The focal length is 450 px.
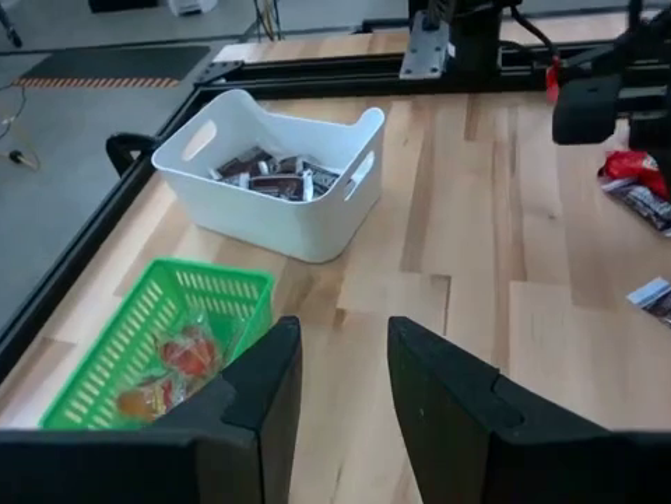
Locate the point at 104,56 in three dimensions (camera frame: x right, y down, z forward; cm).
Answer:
(-167.7, -141.3, 316.0)

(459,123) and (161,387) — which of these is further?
(459,123)

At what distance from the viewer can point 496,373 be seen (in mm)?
77

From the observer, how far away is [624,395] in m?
0.296

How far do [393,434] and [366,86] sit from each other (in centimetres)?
42.7

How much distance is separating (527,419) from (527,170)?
429 millimetres

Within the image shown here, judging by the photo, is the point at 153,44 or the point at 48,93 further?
the point at 153,44

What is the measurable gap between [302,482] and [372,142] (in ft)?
0.879

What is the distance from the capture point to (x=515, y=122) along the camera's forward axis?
0.500 metres

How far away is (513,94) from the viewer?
1.761ft

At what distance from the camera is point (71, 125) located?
2546mm

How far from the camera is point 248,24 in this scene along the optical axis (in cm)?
310.1

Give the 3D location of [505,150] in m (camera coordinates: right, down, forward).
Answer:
(0.171, -0.103, 0.472)

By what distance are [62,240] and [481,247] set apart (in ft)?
6.360

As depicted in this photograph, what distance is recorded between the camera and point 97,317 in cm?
40.2

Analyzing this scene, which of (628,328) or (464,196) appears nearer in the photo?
(628,328)

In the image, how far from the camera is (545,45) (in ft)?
1.797

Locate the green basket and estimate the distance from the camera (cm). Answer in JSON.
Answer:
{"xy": [167, 354], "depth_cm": 32.4}
